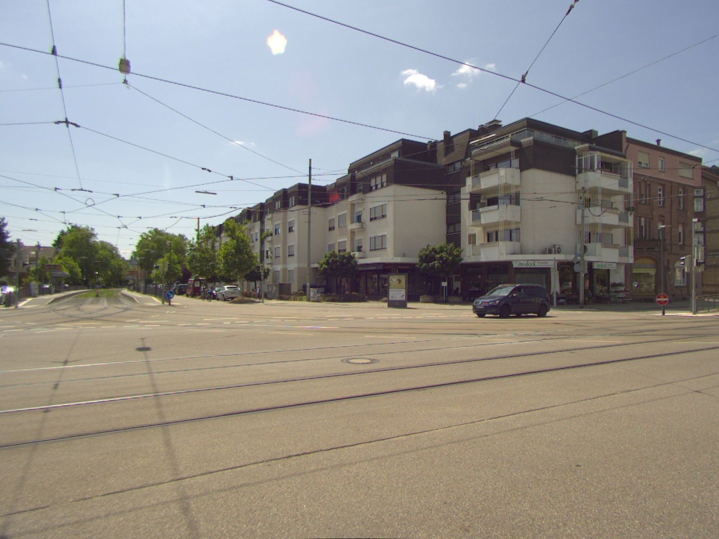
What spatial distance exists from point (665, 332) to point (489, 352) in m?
8.11

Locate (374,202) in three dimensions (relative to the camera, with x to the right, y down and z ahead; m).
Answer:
(1.39, -6.14, 42.25)

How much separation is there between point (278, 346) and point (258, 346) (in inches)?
19.2

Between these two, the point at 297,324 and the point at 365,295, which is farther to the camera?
the point at 365,295

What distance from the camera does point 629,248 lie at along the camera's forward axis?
37.5 m

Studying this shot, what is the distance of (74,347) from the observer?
354 inches

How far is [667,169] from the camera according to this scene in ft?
145

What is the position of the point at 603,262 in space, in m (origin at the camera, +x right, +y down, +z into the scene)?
(19.64, -0.50, 35.83)

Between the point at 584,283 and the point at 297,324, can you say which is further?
the point at 584,283

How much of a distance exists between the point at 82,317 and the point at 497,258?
2986 cm

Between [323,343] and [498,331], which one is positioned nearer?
[323,343]

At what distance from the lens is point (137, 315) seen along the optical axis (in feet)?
59.3

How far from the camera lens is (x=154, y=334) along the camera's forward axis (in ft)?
36.4

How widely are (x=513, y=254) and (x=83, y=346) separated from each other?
30254 millimetres

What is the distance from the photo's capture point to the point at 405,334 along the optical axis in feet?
40.7

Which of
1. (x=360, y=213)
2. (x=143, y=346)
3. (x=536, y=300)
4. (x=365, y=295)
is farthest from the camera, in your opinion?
(x=360, y=213)

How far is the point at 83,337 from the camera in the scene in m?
10.5

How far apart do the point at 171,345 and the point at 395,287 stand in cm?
2294

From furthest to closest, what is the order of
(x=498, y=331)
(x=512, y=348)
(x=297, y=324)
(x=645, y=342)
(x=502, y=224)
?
1. (x=502, y=224)
2. (x=297, y=324)
3. (x=498, y=331)
4. (x=645, y=342)
5. (x=512, y=348)

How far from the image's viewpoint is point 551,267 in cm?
3166

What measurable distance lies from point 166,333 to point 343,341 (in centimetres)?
475

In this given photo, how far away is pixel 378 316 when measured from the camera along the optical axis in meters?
18.5

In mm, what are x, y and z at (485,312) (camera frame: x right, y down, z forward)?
(6448, 2105, 22557)
